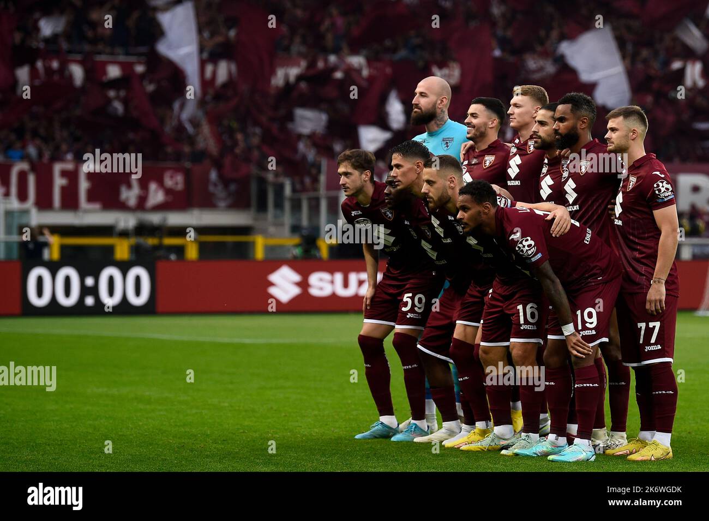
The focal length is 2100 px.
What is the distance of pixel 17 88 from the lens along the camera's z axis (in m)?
51.6

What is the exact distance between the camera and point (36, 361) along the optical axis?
26.7 meters

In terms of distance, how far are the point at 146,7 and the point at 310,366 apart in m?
32.3

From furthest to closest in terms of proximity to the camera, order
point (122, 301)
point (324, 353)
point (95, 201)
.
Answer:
1. point (95, 201)
2. point (122, 301)
3. point (324, 353)

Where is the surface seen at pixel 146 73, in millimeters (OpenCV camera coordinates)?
(-5412, -4866, 54625)

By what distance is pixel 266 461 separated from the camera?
45.6 ft

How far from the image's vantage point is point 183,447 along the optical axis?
1512cm

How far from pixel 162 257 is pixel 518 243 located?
32248mm

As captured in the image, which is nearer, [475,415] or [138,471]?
[138,471]

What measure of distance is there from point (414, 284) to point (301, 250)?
98.5ft

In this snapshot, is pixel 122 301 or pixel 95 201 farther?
pixel 95 201

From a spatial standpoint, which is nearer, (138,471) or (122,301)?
(138,471)

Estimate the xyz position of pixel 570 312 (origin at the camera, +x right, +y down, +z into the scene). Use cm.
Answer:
(140, 34, 1361)

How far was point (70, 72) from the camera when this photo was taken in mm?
53750

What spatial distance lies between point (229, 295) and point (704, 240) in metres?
12.6

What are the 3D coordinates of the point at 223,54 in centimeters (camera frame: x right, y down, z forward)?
(-357, -563, 5737)

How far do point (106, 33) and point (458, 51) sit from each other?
31.9 feet

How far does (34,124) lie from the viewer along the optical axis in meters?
53.2

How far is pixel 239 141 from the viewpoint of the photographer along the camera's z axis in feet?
176

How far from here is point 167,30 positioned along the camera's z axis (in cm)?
5425

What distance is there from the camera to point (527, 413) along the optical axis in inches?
579

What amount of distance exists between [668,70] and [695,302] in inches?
761

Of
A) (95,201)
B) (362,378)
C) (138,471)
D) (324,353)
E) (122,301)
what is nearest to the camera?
(138,471)
